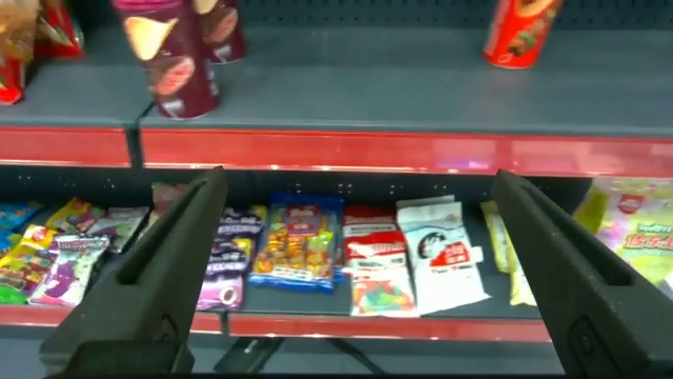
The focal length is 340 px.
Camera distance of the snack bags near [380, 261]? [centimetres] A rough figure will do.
Depth: 67 centimetres.
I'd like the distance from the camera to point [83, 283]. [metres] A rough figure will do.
About 0.68 metres from the camera.
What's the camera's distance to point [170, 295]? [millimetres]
82 millimetres from the camera.
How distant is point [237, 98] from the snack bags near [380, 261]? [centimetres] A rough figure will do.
approx 42 centimetres
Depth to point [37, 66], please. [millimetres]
I'd estimate 453 millimetres.
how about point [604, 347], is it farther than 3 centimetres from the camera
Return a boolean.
true
